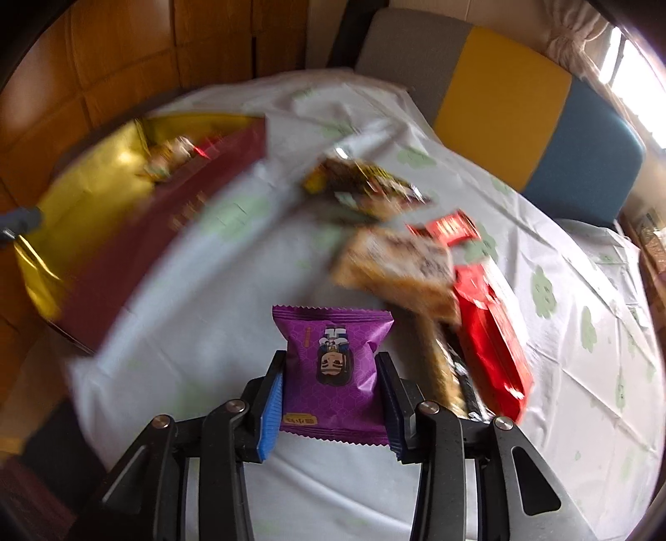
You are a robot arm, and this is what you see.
Depth to the red packet at 495,359, please. Give it in centimetres. Return JSON.
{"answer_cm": 12.8}
What does the glossy tan rectangular biscuit packet at 408,269 measure across? Give it in centimetres. Return JSON.
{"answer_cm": 7.0}
Is it the glossy tan rectangular biscuit packet at 408,269 or the purple packet at 331,395 that's closer to the camera? Return JSON.
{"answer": "purple packet"}
